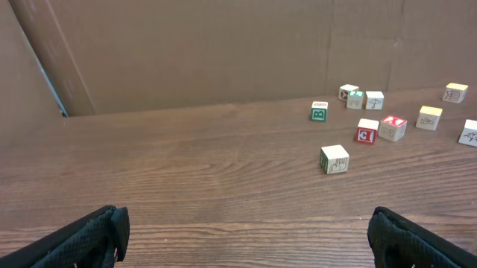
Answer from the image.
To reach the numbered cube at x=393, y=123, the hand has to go right.
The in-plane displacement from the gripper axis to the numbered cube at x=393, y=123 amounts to 25 cm right and 9 cm down.
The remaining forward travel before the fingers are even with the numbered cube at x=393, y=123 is 29 cm.
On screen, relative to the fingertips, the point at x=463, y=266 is lower.
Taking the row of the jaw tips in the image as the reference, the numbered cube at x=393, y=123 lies above it.
